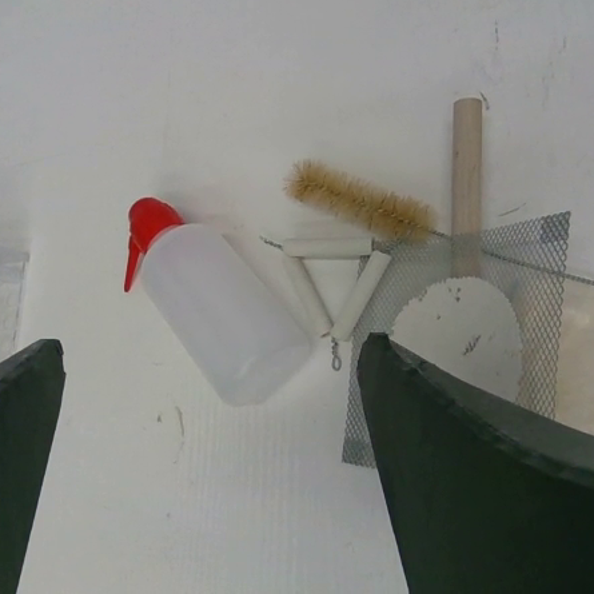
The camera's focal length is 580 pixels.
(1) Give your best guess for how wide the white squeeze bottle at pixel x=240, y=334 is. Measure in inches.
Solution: About 2.2 inches.
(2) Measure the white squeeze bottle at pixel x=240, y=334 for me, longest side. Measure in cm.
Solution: About 14.6 centimetres.
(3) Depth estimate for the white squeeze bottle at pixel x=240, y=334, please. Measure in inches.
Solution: About 12.2 inches.
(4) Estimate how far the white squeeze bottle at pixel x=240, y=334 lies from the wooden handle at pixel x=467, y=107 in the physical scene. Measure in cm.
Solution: About 16.7 centimetres.
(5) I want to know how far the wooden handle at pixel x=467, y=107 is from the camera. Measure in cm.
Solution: About 29.6 centimetres.
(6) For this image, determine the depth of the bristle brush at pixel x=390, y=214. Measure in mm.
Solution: About 323 millimetres.
